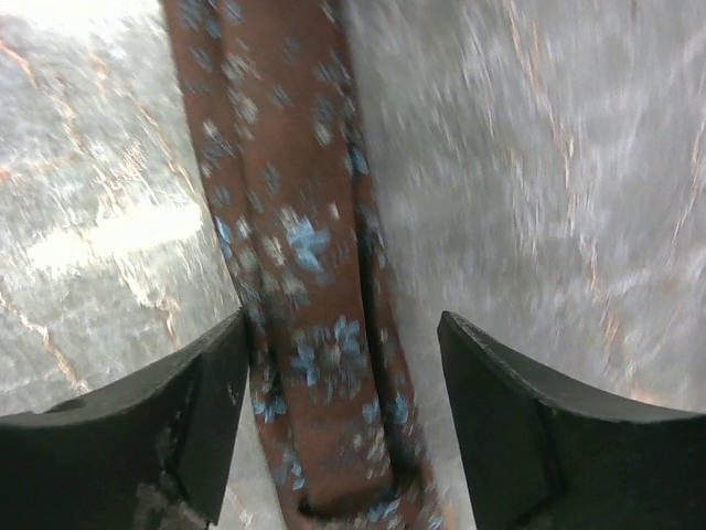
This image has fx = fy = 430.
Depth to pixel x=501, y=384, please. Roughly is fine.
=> Its depth is about 9 cm.
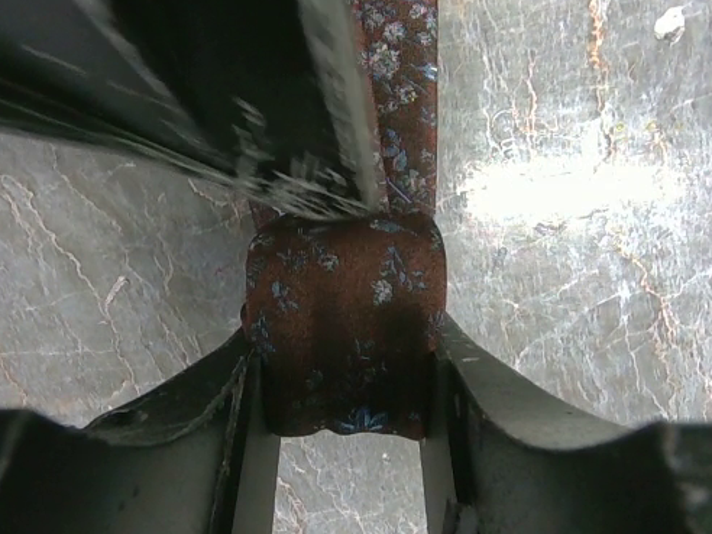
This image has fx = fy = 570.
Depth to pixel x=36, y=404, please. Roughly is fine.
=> Its depth is about 17 cm.
